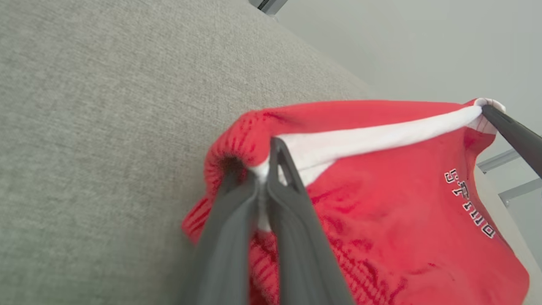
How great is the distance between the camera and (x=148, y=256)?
0.349 ft

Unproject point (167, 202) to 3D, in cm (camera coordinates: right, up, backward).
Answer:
(-4.1, -2.0, -11.9)

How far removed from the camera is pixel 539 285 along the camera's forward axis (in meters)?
0.397

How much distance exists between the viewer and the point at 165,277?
10.7cm

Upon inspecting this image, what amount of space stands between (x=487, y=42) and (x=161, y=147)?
2.713ft

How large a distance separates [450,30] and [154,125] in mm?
739

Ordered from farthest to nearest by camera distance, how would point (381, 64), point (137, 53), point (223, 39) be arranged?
1. point (381, 64)
2. point (223, 39)
3. point (137, 53)

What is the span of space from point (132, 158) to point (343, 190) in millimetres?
111

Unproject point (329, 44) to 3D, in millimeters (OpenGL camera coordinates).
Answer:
(133, 246, -666)

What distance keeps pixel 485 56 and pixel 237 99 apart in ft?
2.624

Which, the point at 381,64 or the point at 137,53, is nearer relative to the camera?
the point at 137,53

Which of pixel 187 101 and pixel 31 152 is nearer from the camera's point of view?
pixel 31 152

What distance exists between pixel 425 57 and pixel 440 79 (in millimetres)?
100

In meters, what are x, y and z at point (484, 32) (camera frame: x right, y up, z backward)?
(0.492, 0.274, -0.660)

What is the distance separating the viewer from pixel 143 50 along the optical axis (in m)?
0.150

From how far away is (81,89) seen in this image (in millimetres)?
118

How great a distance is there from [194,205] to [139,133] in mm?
38

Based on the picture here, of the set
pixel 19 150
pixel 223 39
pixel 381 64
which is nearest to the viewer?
pixel 19 150

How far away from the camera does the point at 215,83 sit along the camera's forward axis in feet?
0.567

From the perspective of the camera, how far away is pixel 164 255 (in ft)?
0.360

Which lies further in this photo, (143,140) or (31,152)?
(143,140)

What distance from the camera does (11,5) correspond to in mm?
116

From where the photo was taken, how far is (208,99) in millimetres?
162
